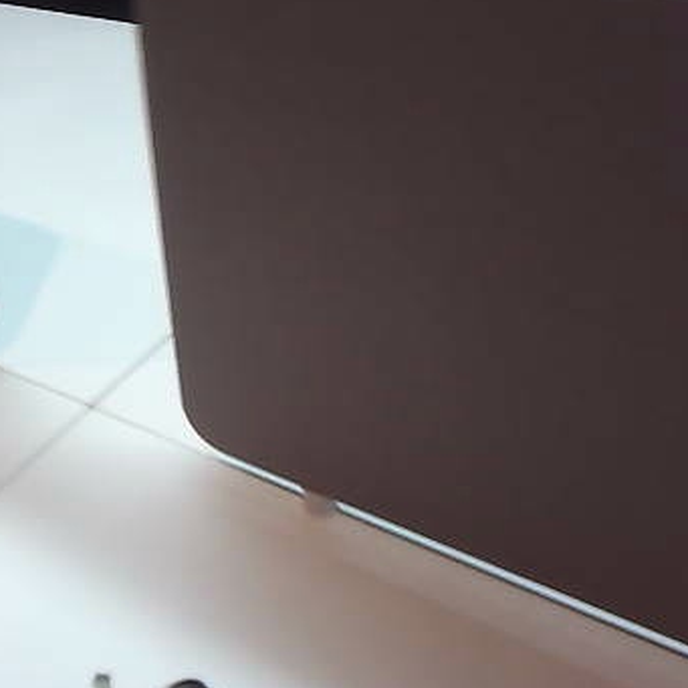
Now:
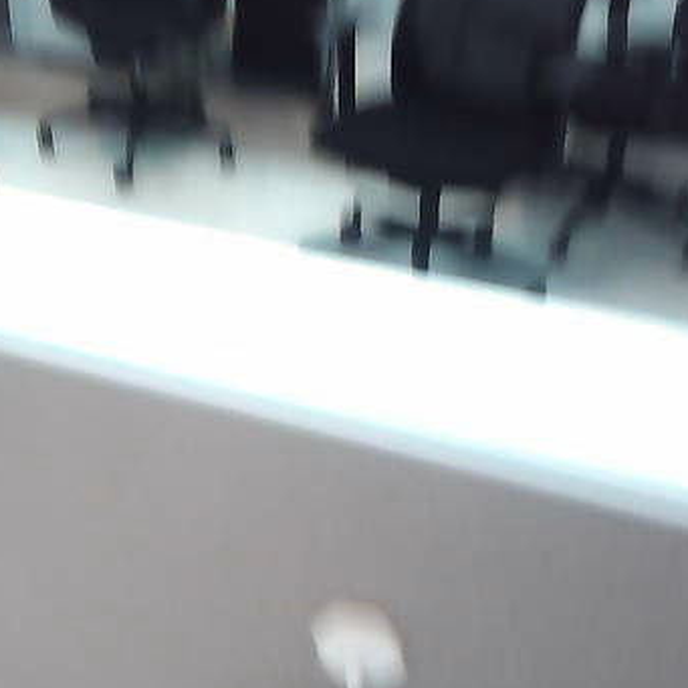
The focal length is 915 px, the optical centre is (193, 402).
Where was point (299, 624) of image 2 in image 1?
out of view
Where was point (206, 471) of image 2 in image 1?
out of view
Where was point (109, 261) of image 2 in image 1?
out of view
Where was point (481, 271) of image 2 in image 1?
out of view
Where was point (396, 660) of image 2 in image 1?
out of view
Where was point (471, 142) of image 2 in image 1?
out of view
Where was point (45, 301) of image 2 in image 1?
out of view
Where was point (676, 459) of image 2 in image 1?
out of view
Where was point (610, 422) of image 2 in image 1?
out of view
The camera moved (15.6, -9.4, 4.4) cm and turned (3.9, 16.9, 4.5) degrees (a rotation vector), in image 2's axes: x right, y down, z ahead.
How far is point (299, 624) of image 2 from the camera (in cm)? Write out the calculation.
In image 1: out of view, so can't triangulate
Depth ≈ 32.2 cm
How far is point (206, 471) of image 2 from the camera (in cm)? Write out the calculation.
In image 1: out of view, so can't triangulate
Depth ≈ 29.3 cm
